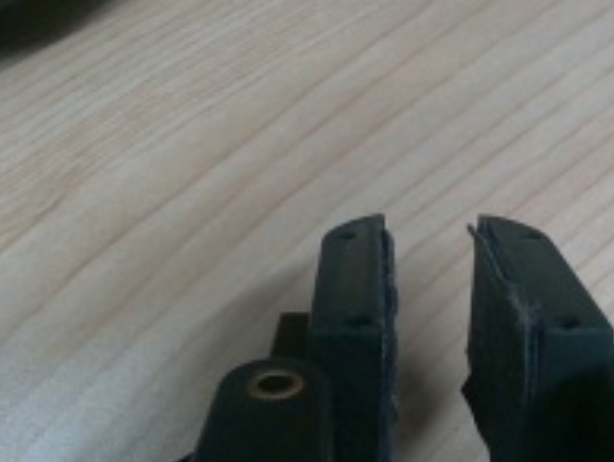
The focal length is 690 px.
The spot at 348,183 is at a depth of 0.13 m.
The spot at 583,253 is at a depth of 0.13 m.
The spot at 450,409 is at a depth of 0.11 m.
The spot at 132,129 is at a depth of 0.14 m.
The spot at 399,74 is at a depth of 0.14 m.
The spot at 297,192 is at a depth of 0.13 m.
